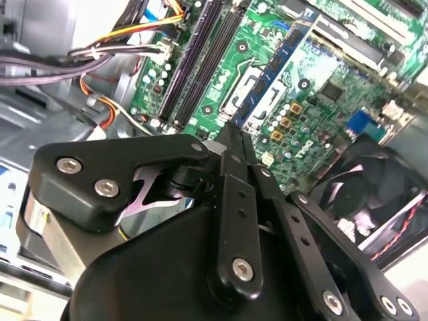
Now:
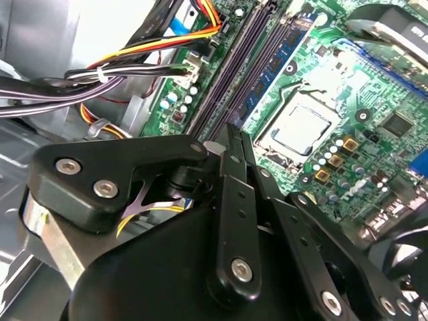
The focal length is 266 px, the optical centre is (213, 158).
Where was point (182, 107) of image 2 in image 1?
[160, 81]
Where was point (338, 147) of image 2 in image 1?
[287, 111]
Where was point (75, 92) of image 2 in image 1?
[76, 67]
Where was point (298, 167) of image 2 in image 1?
[257, 129]
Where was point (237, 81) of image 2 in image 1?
[202, 59]
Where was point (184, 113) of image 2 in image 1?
[162, 86]
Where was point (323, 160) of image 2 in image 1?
[276, 122]
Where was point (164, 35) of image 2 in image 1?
[140, 21]
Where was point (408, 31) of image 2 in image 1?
[304, 12]
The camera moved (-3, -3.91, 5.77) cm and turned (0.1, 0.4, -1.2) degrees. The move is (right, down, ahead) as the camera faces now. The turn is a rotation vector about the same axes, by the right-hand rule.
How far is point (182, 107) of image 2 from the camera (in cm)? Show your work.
Same point in image 1: (160, 81)
Lens distortion: small
Without the rotation = (160, 81) rotated by (-0.1, -0.4, 1.2) degrees = (160, 80)
Shift in y = 80 - 107 = -27 px
Pixels from centre = 80 - 158 = -78 px
Depth = (focal length · move down - pixels from centre · move ahead) / shift = (266 · (-3.91) - (-78) · 5.77) / (-27) = (-1040.06 - (-450.06)) / (-27) = -590 / (-27) = 21.9 cm
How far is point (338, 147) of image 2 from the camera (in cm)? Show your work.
Same point in image 1: (287, 111)
Lens distortion: small
Without the rotation = (287, 111) rotated by (-0.1, -0.4, 1.2) degrees = (286, 113)
Shift in x = 286 - 338 = -52 px
Pixels from centre = 286 - 213 = 73 px
Depth = (focal length · move right - pixels from centre · move ahead) / shift = (266 · (-3) - 73 · 5.77) / (-52) = (-798 - 421.21) / (-52) = -1219.21 / (-52) = 23.4 cm
